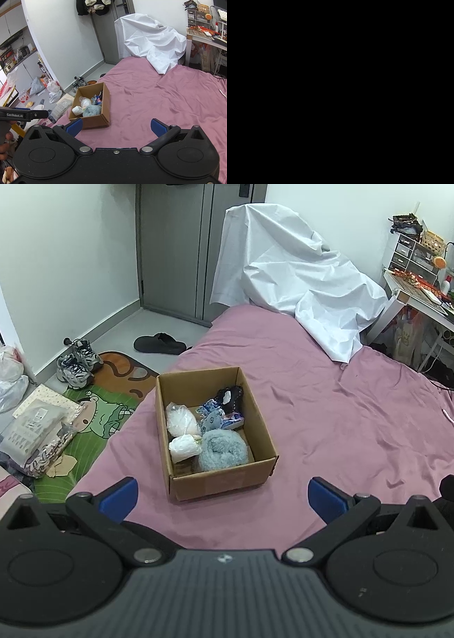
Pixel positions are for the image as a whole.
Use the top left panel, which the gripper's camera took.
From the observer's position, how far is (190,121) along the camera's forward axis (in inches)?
12.77

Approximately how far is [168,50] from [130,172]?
87.1 centimetres

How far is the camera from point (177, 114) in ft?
1.189

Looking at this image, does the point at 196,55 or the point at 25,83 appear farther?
the point at 25,83

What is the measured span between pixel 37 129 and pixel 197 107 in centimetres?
53.0

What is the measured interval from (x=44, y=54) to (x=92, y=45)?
2.623ft

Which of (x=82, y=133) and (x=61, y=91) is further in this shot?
(x=61, y=91)

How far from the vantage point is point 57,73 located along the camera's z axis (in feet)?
4.247

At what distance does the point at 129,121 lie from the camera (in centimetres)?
42.7

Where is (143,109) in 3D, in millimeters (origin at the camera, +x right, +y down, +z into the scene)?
(117, 72, 448)

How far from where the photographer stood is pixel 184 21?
0.683 m

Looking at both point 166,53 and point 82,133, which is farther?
point 166,53

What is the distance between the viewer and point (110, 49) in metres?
1.620

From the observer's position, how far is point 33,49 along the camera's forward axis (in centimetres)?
172.1

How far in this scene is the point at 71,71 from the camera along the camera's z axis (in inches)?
57.11

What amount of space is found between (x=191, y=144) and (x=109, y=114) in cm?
41.4

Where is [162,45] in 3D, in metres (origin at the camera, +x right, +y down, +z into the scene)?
(0.370, -0.383, 0.721)
